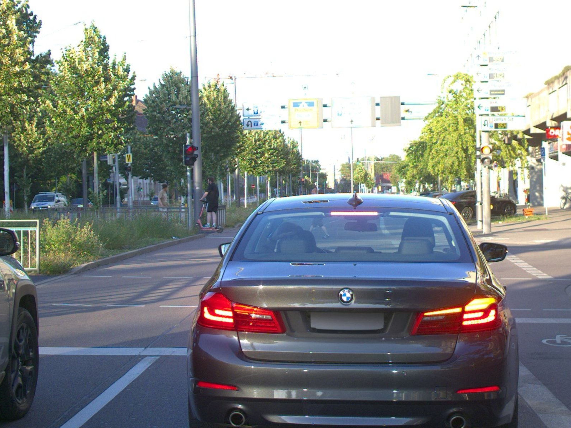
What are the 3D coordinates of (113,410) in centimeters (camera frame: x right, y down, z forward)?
(-119, 135, 847)

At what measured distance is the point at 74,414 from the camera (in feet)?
27.1

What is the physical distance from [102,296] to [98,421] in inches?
357

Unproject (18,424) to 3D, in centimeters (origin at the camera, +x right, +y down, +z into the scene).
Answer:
(-170, 133, 779)

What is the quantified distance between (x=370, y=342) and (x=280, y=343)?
45 centimetres

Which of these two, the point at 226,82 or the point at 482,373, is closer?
the point at 482,373

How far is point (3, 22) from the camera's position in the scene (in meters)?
27.3

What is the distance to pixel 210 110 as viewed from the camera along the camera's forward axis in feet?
174

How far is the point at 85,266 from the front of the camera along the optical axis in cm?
2232

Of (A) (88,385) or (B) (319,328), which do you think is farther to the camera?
(A) (88,385)

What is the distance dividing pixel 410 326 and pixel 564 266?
18.0 metres

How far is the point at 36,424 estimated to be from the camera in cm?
792

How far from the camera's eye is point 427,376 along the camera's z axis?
19.7ft

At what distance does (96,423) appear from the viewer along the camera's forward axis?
790cm

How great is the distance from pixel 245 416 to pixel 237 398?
0.10 metres

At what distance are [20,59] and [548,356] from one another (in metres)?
18.7

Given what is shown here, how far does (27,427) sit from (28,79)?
20.6 metres

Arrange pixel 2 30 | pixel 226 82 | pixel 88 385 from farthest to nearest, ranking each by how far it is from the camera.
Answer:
pixel 226 82 → pixel 2 30 → pixel 88 385

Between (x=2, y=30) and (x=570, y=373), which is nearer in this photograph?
(x=570, y=373)

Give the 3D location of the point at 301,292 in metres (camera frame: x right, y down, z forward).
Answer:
(0.08, 0.39, 6.17)

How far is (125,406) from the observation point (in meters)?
8.54

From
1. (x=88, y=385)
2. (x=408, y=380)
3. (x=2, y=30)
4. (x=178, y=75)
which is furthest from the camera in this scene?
(x=178, y=75)

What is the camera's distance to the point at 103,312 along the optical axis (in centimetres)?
1493
